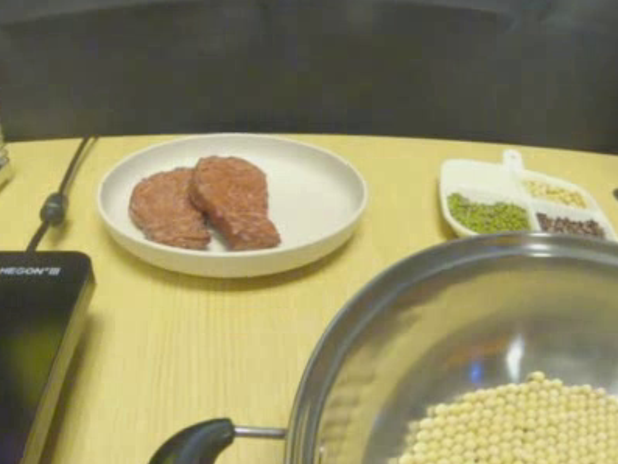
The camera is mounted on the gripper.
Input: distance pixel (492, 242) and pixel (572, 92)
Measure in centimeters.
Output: Close to 51.7 centimeters.
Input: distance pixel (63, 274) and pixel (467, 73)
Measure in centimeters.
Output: Close to 55.0 centimeters.
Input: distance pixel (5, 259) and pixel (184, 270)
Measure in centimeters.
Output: Close to 11.5 centimeters.
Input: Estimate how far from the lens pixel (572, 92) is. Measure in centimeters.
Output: About 60.4 centimeters.
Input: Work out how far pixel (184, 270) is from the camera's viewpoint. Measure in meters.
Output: Roughly 0.312 meters from the viewpoint.
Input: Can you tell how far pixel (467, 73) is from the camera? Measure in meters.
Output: Looks like 0.589 meters.
